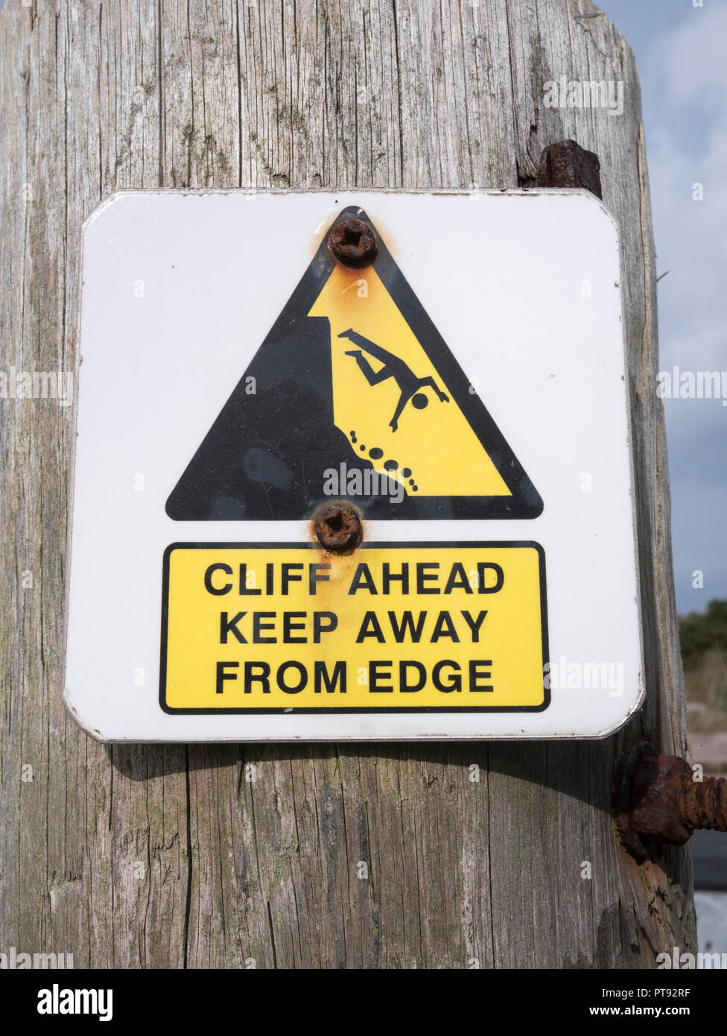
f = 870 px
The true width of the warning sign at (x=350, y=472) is 10.3 centimetres.
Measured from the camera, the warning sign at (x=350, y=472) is 16.1 centimetres away.
